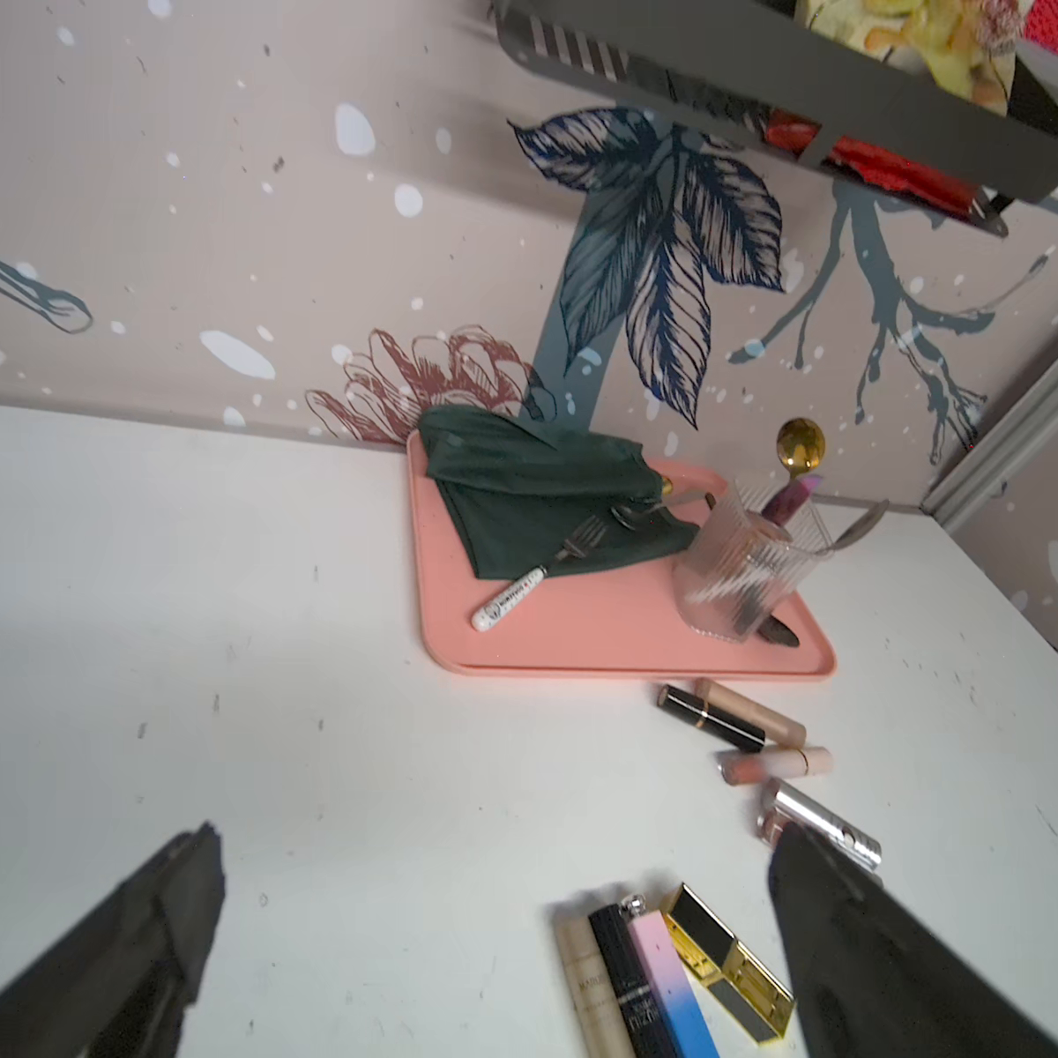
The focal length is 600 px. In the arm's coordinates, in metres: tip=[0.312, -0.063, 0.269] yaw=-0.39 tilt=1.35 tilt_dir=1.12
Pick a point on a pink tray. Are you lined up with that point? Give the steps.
Pink tray: pixel (599, 622)
Spot straight below the gripper: below the picture
Offset right in the picture ≈ 0.159 m
Offset up in the picture ≈ 0.286 m
Picture right, in the arm's axes = (cos(yaw), sin(yaw)) = (cos(-0.39), sin(-0.39)) = (0.925, -0.380)
Picture up, in the arm's axes = (-sin(yaw), cos(yaw)) = (0.380, 0.925)
Move = offset right × picture right + offset up × picture up = 0.159 × (0.925, -0.380) + 0.286 × (0.380, 0.925) = (0.256, 0.204) m
Target = tip + move = (0.312, -0.063) + (0.256, 0.204) = (0.568, 0.141) m
Length of the move = √(0.256² + 0.204²) = 0.327 m
Lined up (within 0.02 m)? 0.327 ≥ 0.02, so no
